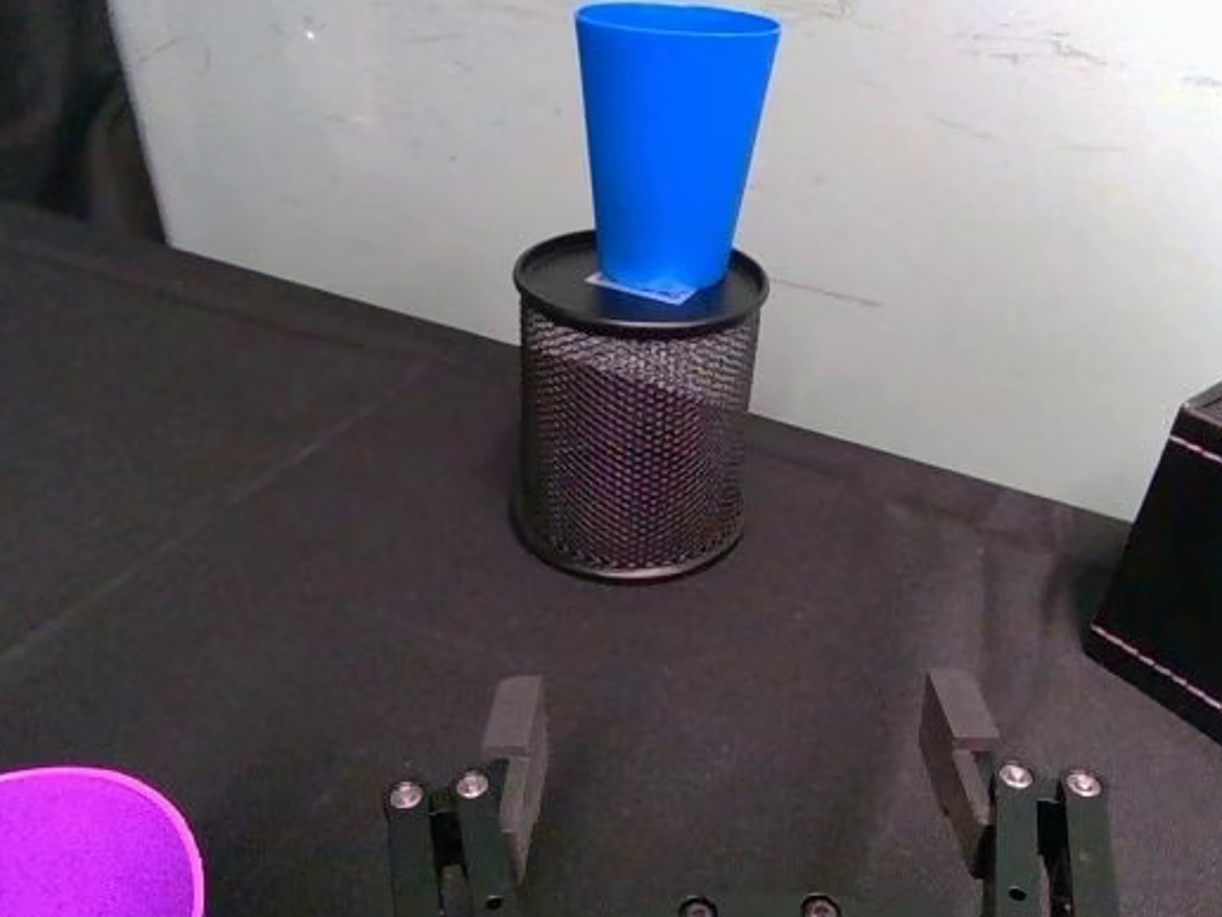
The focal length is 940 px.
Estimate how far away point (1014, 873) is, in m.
0.128
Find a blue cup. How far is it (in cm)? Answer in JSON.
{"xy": [676, 72], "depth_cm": 25.4}
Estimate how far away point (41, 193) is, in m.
0.832
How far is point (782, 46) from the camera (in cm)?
60.3
